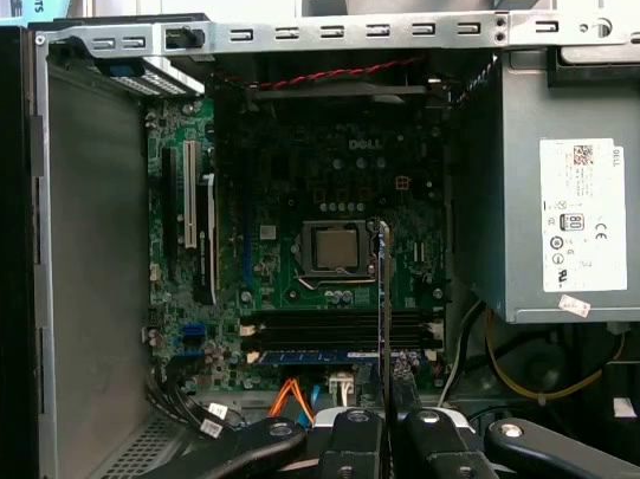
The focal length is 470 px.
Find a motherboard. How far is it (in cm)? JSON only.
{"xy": [270, 195], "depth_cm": 38.4}
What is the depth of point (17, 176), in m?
0.231
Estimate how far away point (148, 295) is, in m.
0.388
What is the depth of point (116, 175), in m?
0.348
